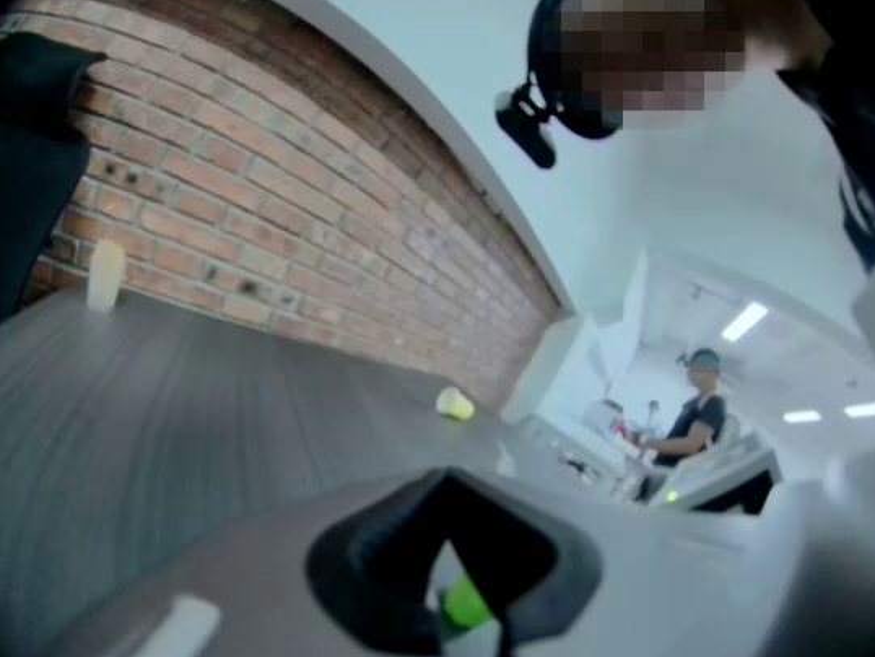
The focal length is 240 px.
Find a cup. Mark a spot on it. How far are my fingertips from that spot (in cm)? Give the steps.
Where the fingertips would meet: pixel (461, 461), depth: about 11.0 cm
Cup: pixel (452, 404), depth: about 61.4 cm
Forward = object depth - fingertip depth = 61.4 - 11.0 = 50.4 cm
Right of the fingertips: about 1.2 cm
Down from the fingertips: about 8.8 cm
Straight-line distance = sqrt(forward^2 + right^2 + down^2) = sqrt(50.4^2 + 1.2^2 + 8.8^2) = 51.2 cm
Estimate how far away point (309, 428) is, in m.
0.314
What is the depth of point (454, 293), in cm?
86.2
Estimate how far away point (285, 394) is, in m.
0.350
